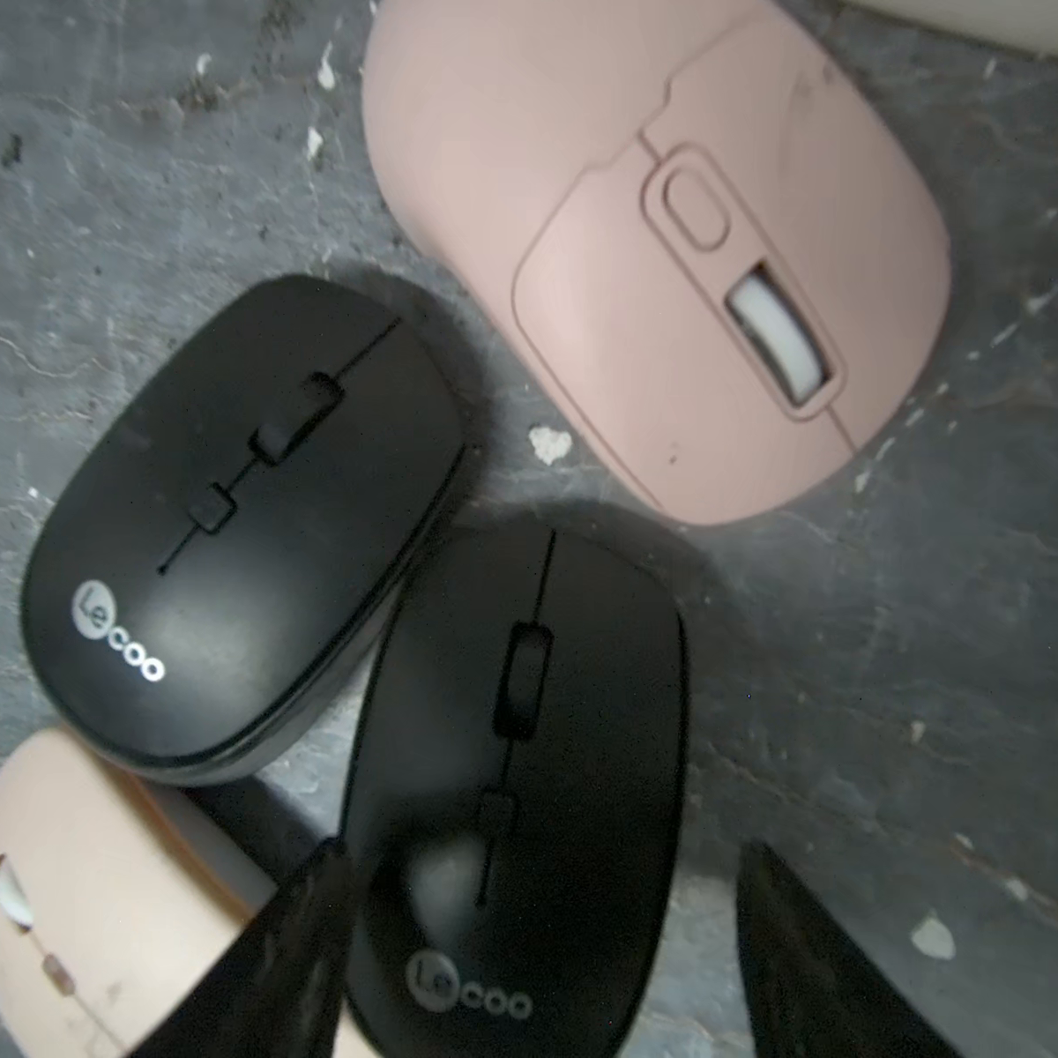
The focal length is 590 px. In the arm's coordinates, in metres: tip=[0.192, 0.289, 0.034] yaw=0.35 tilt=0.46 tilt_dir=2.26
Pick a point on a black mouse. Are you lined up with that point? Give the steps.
Black mouse: pixel (523, 780)
Spot straight below the gripper: (554, 867)
Offset right in the picture ≈ -0.005 m
Offset up in the picture ≈ 0.012 m
Picture right, in the arm's axes = (cos(yaw), sin(yaw)) = (cos(0.35), sin(0.35)) = (0.939, 0.343)
Picture up, in the arm's axes = (-sin(yaw), cos(yaw)) = (-0.343, 0.939)
Move = offset right × picture right + offset up × picture up = -0.005 × (0.939, 0.343) + 0.012 × (-0.343, 0.939) = (-0.009, 0.010) m
New position = tip + move = (0.192, 0.289) + (-0.009, 0.010) = (0.183, 0.299) m
Distance to move = √((-0.009)² + 0.010²) = 0.013 m
Lined up (within 0.02 m)? 0.013 < 0.02, so yes
